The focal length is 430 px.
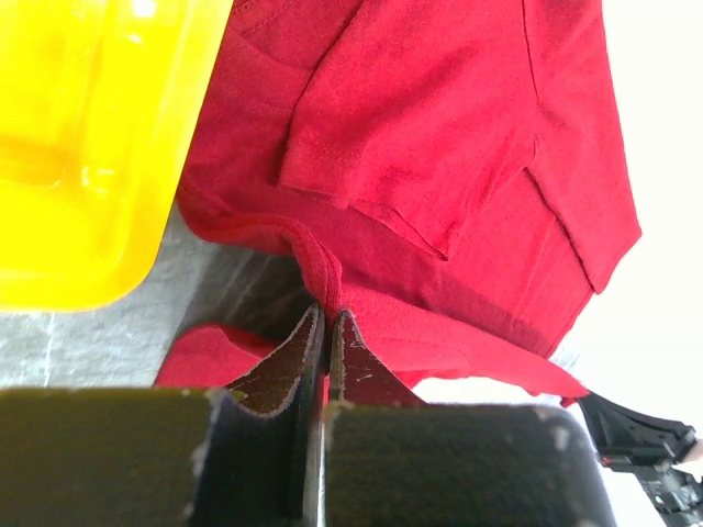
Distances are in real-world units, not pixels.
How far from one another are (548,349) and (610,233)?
0.185 meters

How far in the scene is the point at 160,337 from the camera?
0.212m

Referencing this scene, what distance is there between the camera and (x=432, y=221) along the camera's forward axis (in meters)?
0.292

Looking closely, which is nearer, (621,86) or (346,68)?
(346,68)

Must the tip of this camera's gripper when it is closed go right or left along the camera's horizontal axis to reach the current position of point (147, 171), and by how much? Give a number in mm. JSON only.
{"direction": "left", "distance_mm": 48}

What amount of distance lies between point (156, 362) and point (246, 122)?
127mm

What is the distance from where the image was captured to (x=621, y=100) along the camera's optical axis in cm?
41.3

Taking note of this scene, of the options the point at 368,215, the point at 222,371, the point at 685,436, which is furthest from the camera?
the point at 685,436

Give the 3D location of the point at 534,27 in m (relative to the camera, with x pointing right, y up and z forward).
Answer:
(0.116, 0.151, 0.269)

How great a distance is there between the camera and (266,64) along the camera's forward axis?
0.177 metres

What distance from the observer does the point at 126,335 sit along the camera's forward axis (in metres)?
0.200

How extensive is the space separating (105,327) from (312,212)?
112 millimetres

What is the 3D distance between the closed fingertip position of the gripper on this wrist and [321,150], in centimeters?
8.4

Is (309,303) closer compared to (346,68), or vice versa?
(346,68)

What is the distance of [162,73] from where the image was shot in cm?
10.8

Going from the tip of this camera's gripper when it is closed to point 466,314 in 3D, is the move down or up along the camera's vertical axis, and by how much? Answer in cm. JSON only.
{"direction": "down", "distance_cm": 2.7}

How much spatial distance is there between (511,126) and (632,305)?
24.35 inches

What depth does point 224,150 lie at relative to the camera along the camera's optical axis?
0.185 m

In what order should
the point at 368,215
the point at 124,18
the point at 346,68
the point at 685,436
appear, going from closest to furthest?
the point at 124,18
the point at 346,68
the point at 368,215
the point at 685,436

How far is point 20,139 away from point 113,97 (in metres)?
0.038

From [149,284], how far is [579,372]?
2.666ft

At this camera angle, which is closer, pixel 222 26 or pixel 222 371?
pixel 222 26

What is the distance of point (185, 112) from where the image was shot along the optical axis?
0.112 meters

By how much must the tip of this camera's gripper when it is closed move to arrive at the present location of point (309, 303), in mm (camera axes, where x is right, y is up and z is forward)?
(-19, -5, 118)

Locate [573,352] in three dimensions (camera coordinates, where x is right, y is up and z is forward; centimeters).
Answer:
(38.7, -15.0, 73.8)

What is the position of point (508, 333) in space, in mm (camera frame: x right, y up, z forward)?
(179, -76, 485)

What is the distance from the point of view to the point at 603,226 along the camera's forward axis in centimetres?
51.2
